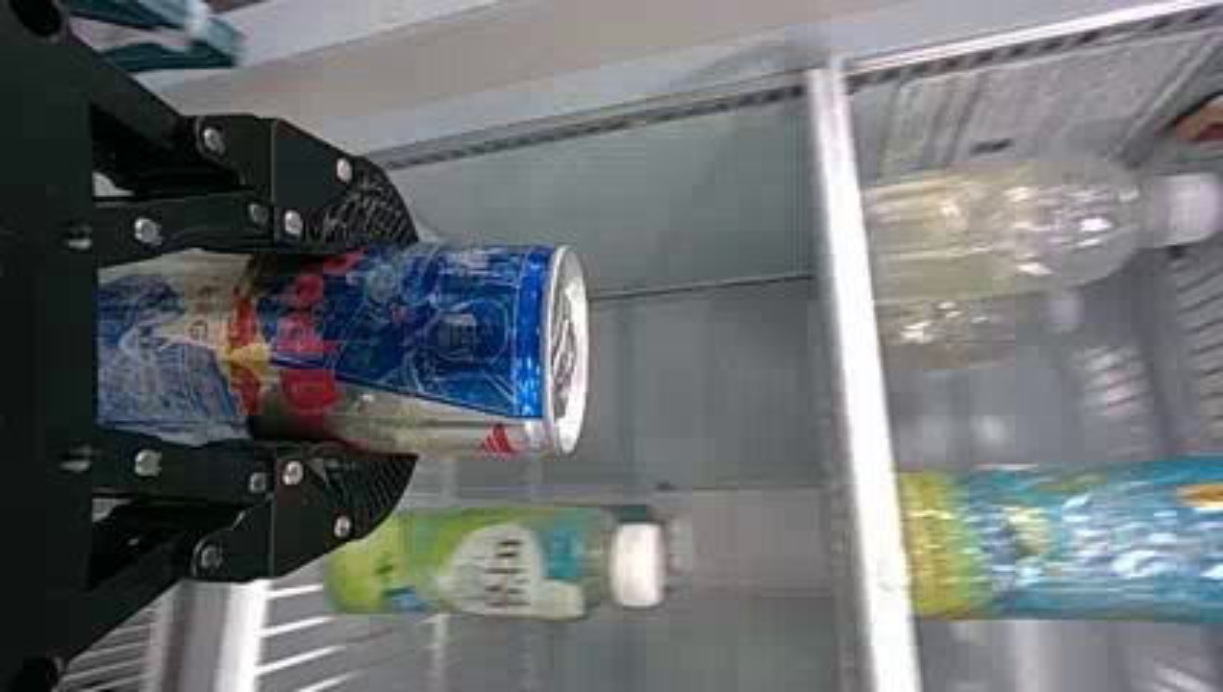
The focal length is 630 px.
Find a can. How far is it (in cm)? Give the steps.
Position in the image: (393, 350)
Edge pixels: (340, 438), (345, 254)
Apparent size = sqrt((345 - 340)^2 + (438 - 254)^2) = 184 px
Physical size: about 4.4 cm
Depth = focal length * physical size / apparent size = 630 * 4.4 / 184 = 15.1 cm
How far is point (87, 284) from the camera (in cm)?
8.6
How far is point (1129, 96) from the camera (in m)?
0.330
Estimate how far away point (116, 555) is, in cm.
10.0
